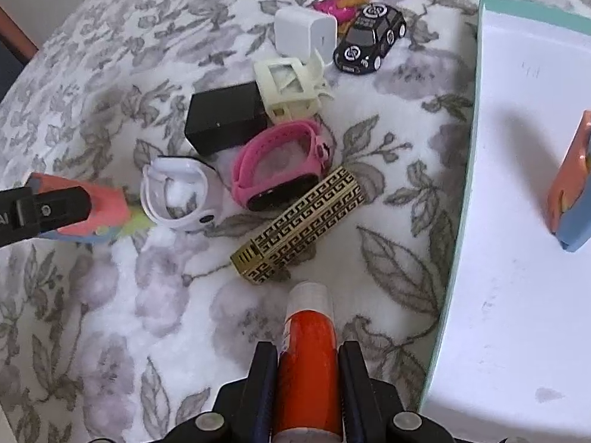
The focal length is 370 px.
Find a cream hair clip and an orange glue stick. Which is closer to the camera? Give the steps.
Cream hair clip: pixel (291, 87), depth ≈ 21.9 cm
Orange glue stick: pixel (307, 373), depth ≈ 10.5 cm
Compare the depths: 10.5 < 21.9
Closer to the camera: orange glue stick
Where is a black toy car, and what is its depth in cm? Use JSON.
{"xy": [371, 36], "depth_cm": 22.0}
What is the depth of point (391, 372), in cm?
17.1
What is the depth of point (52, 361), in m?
0.238
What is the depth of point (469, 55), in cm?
21.8
